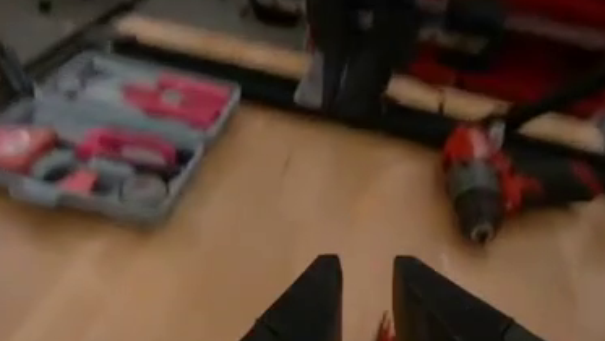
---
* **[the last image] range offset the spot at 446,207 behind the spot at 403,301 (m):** 0.467
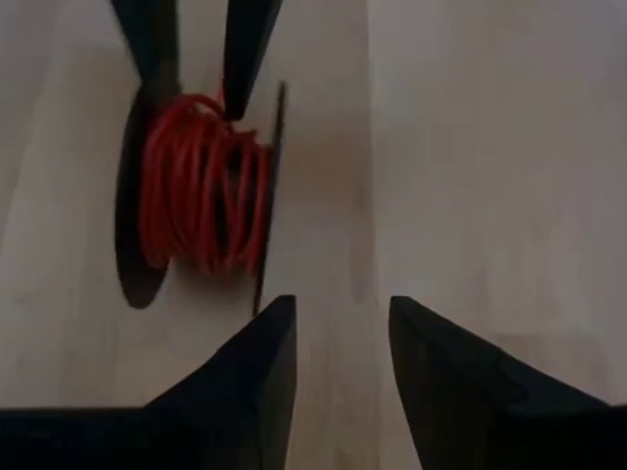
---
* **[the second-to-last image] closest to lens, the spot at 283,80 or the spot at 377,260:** spot at 377,260
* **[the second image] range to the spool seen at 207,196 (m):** 0.112
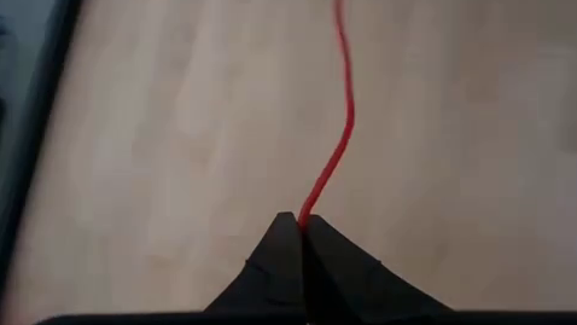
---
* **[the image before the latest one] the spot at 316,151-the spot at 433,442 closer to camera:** spot at 433,442
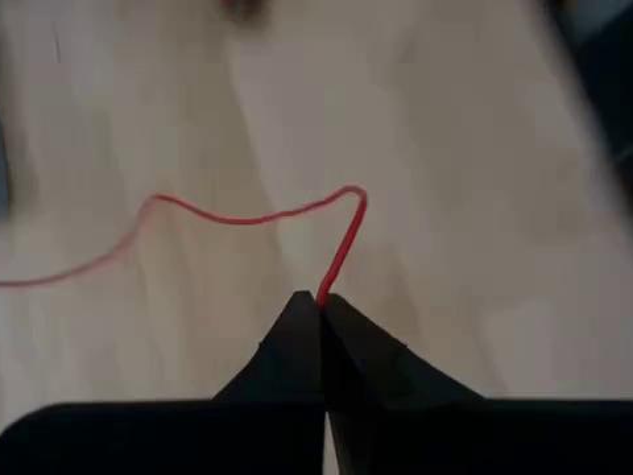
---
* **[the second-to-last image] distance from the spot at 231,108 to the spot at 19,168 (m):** 0.244
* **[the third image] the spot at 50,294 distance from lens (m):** 0.348
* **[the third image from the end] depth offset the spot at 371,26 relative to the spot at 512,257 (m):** 0.026
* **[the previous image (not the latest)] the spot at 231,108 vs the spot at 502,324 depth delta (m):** 0.268
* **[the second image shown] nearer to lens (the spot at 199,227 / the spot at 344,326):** spot at 199,227
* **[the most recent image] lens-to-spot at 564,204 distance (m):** 0.326
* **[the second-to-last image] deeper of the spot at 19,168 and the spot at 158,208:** spot at 19,168
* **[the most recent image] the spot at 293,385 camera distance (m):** 0.061
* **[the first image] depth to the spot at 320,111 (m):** 0.664
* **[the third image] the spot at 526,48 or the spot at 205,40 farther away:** spot at 205,40
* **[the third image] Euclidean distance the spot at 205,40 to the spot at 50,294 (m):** 0.272
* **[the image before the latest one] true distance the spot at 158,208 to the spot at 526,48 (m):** 0.276
